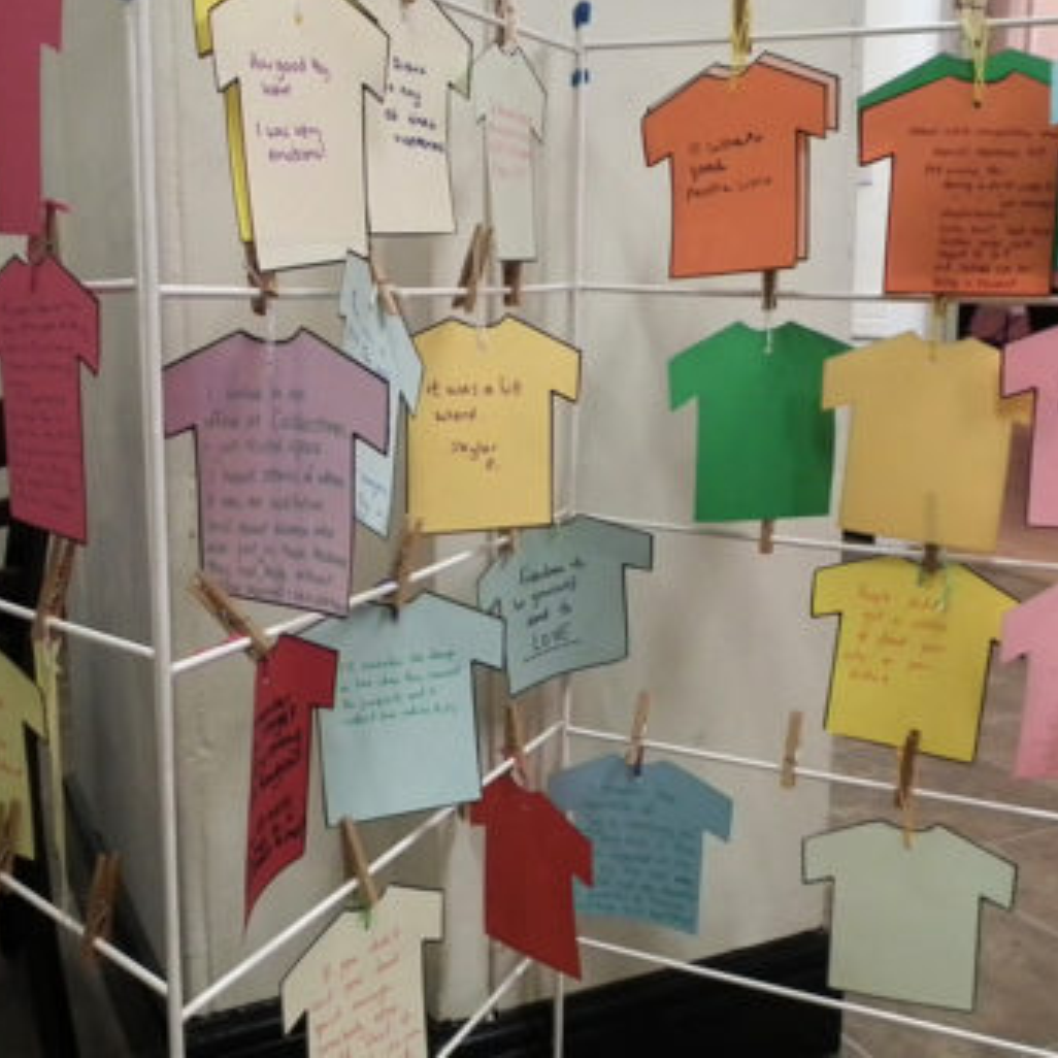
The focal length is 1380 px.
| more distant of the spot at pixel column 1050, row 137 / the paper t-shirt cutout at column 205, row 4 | spot at pixel column 1050, row 137 |
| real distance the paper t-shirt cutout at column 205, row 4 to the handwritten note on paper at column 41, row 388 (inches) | 8 |
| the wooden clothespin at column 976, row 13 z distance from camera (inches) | 29 |
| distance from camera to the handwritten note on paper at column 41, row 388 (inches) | 26 |
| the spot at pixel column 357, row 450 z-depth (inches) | 26 |
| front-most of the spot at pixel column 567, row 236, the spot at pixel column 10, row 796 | spot at pixel column 10, row 796 |
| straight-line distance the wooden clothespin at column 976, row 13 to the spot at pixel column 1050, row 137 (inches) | 3 |
